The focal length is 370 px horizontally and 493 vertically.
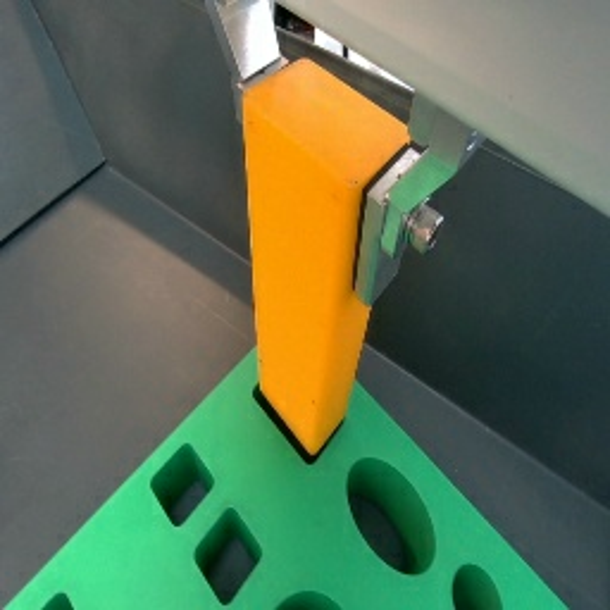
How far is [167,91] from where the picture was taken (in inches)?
12.51

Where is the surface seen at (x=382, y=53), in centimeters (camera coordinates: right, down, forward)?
(1.8, -4.0, 7.9)

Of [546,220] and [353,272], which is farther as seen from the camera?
[546,220]

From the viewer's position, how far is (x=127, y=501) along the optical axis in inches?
7.86

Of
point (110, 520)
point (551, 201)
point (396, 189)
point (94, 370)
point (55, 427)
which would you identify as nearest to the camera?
point (396, 189)

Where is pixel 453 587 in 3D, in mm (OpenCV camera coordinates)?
(93, 127, 220)

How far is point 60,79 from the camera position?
1.283 ft

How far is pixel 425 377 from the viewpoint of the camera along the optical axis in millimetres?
308

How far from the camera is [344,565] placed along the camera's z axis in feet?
0.637

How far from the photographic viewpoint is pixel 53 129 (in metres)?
0.385

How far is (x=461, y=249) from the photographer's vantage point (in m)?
0.259

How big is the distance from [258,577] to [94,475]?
0.447 ft

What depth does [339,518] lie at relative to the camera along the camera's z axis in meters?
0.206

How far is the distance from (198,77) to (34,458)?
9.49 inches

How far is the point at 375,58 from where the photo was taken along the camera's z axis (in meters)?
0.080

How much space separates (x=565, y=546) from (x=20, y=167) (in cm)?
52.6

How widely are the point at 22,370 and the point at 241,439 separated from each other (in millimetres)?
191

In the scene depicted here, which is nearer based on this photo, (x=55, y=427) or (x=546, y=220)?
(x=546, y=220)

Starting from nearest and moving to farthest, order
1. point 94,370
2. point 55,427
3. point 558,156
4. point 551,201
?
point 558,156 → point 551,201 → point 55,427 → point 94,370

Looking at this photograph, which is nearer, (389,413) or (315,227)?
(315,227)

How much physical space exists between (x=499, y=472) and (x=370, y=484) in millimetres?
111

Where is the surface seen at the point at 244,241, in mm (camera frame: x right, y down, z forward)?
(-50, -44, 348)

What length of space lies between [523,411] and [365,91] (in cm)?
21.1
